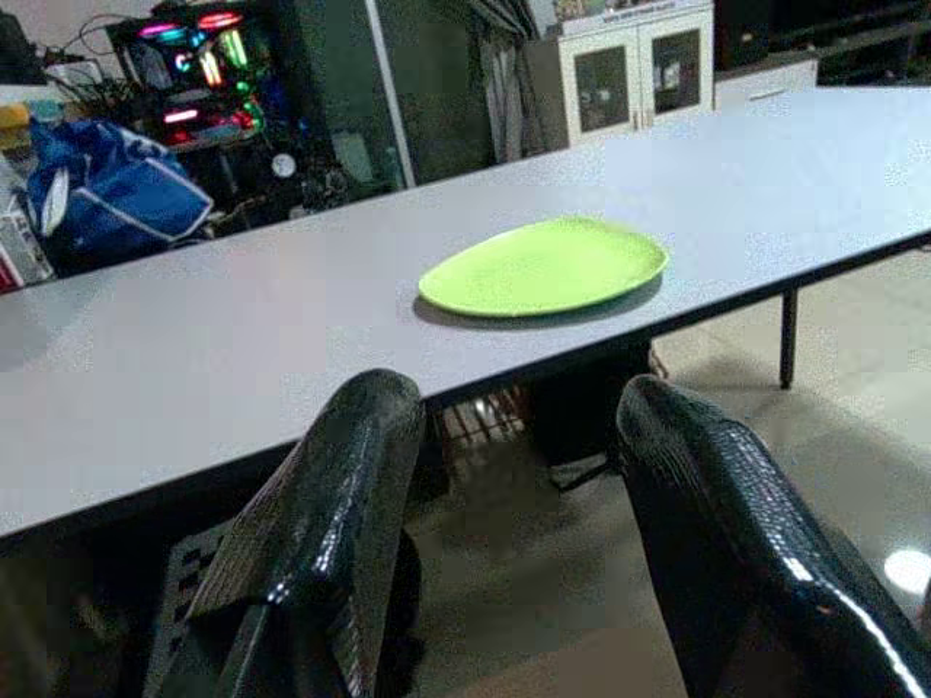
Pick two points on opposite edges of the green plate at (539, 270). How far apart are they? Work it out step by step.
Physical size ≈ 20.8 cm
Opposite edges: (420, 297), (660, 244)
Size in pixels = √((660 − 420)² + (297 − 244)²) = 246 px
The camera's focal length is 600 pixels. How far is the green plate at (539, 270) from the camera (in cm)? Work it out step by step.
Distance from the camera = focal length × physical size ÷ size in pixels = 600 × 20.8 ÷ 246 = 50.7 cm
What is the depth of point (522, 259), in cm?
56.0
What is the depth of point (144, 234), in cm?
100.6
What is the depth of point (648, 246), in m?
0.513
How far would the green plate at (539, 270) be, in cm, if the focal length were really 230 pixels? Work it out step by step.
Distance from the camera = focal length × physical size ÷ size in pixels = 230 × 20.8 ÷ 246 = 19.4 cm
